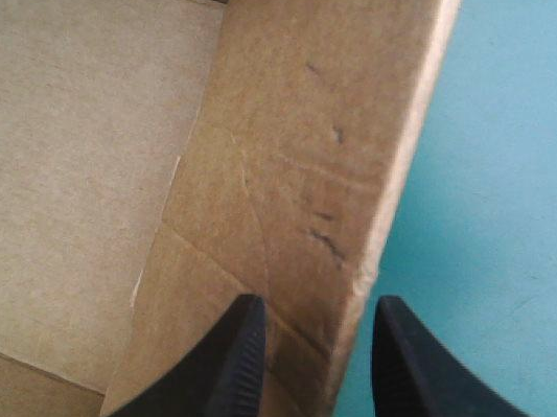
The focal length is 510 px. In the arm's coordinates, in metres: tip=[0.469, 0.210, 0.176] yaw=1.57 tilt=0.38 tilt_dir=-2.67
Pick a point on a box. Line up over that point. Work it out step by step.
Box: at (163, 78)
Where the gripper would land: (318, 332)
Gap right in the image ≈ -0.083 m
Gap up in the image ≈ 0.078 m
Image right, in the arm's axes = (cos(yaw), sin(yaw)) = (cos(1.57), sin(1.57)) = (0.001, 1.000)
Image up, in the arm's axes = (-sin(yaw), cos(yaw)) = (-1.000, 0.001)
Move = gap right × image right + gap up × image up = -0.083 × (0.001, 1.000) + 0.078 × (-1.000, 0.001) = (-0.078, -0.083) m
New position = tip + move = (0.469, 0.210) + (-0.078, -0.083) = (0.391, 0.127) m
Length of the move = √((-0.078)² + (-0.083)²) = 0.114 m
Lined up to begin with (within 0.02 m)? 0.114 ≥ 0.02, so no
